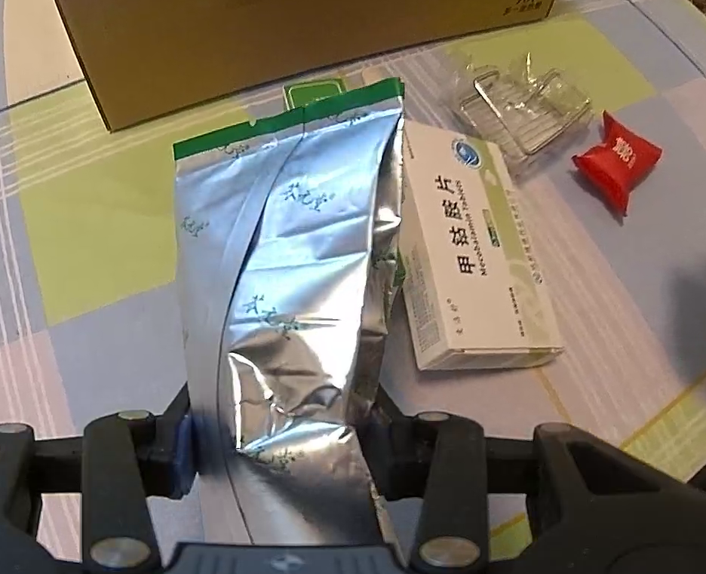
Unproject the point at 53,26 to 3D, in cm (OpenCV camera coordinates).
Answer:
(-22.1, -19.5, 34.5)

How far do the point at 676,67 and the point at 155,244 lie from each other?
16.49 inches

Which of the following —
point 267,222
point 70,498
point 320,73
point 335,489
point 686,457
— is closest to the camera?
point 335,489

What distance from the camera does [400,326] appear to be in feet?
0.892

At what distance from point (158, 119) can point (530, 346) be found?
0.245 m

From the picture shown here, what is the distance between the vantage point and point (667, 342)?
0.924 feet

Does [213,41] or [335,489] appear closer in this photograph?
[335,489]

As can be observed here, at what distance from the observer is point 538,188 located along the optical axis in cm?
31.7

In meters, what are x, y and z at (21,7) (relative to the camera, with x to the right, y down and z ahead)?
(-0.261, -0.224, 0.353)

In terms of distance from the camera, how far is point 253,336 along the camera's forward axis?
0.366 ft

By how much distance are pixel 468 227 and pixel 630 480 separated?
0.597 feet

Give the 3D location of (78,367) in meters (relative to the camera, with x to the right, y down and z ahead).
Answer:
(-0.132, 0.041, 0.249)

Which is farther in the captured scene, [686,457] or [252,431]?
[686,457]

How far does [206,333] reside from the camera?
0.119 meters

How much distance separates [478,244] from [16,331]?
233mm

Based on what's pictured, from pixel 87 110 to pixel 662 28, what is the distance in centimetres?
47.1

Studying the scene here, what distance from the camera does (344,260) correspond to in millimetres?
111

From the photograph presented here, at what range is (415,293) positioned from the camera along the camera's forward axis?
0.785ft

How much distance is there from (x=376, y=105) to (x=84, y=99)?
271 millimetres

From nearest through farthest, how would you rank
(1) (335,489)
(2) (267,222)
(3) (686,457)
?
(1) (335,489), (2) (267,222), (3) (686,457)

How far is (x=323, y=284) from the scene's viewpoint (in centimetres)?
11.0

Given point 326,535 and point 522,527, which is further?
point 522,527

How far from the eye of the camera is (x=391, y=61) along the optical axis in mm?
350
